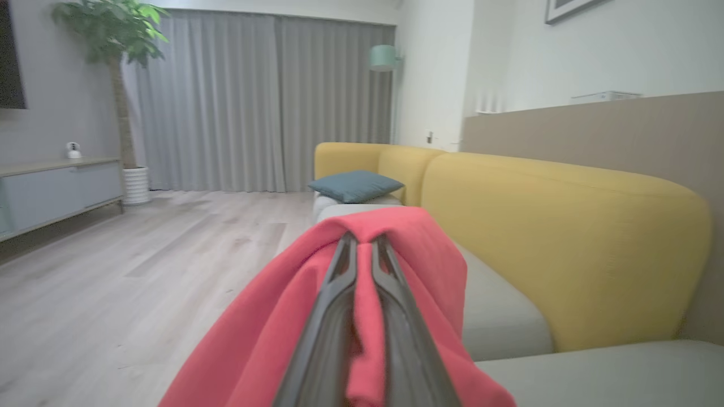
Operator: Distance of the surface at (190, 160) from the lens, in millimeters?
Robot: 3392mm
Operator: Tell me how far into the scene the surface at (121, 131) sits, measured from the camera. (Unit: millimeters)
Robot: 2576mm
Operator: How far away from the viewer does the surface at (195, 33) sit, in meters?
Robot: 3.066m
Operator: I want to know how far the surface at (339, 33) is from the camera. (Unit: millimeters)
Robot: 3297mm
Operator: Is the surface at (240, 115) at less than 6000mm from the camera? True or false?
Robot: True
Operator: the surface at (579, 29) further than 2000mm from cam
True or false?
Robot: False
